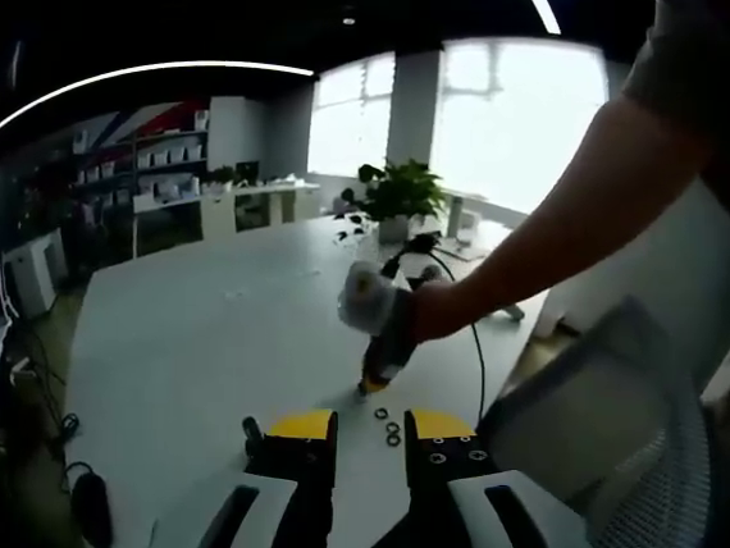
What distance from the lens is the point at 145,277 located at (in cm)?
67.5

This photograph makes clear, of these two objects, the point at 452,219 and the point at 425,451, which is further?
the point at 452,219

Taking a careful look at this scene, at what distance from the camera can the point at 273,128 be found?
5236 mm

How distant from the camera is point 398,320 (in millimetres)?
291

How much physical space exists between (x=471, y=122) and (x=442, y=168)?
653mm

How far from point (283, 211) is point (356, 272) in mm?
3594

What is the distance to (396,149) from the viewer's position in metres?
3.16

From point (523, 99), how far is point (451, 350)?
2.77m

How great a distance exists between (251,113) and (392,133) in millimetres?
3969

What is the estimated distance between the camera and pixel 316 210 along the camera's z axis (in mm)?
3647

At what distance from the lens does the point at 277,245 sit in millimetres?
1010

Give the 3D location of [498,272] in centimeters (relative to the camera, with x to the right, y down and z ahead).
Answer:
(12.9, -0.3, 24.0)

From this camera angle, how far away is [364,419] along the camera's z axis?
1.099ft

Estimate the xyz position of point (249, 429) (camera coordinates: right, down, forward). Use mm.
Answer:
(-126, 164, 237)

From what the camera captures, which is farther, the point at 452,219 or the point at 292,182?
the point at 292,182

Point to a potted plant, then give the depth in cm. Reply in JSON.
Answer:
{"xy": [397, 191], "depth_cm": 102.6}

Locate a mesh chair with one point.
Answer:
[637, 441]

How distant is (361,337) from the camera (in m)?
0.52

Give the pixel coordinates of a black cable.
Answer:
(474, 338)

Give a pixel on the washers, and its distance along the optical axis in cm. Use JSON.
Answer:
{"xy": [388, 428], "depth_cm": 32.3}
